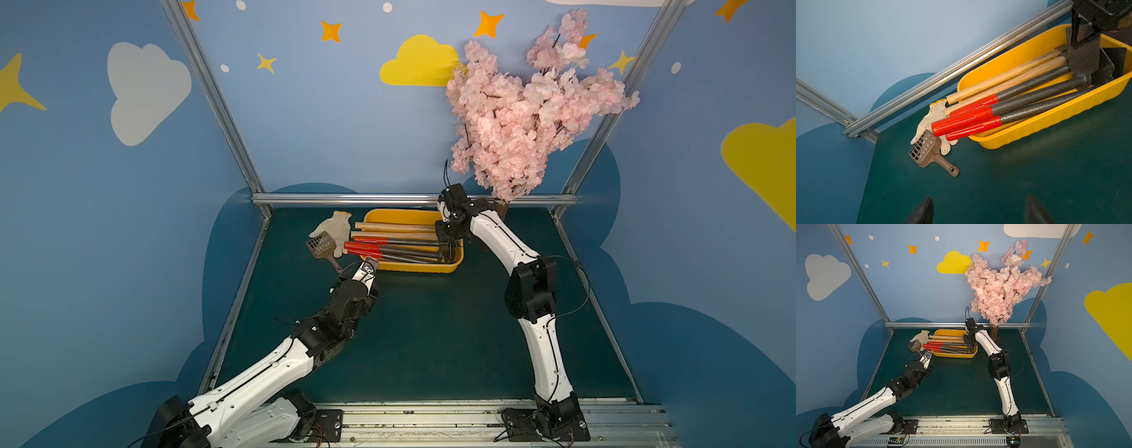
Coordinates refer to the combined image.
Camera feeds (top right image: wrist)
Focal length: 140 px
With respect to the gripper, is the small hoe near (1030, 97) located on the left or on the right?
Right
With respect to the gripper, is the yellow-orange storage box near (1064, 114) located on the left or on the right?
Right
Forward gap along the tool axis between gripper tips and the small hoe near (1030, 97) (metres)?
0.203 m
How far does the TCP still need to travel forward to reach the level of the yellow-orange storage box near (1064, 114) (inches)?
7.2 in
